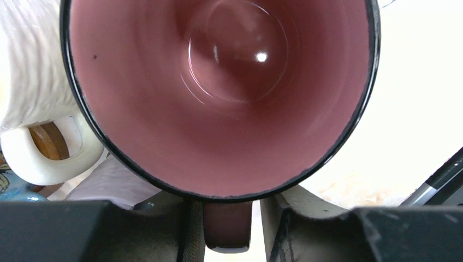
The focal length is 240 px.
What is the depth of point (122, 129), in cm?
7.7
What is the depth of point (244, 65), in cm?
16.4
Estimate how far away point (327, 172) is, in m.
0.21
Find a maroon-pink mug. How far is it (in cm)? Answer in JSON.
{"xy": [222, 84], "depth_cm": 16.8}
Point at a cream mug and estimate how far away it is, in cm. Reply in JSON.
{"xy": [37, 102], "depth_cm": 12.3}
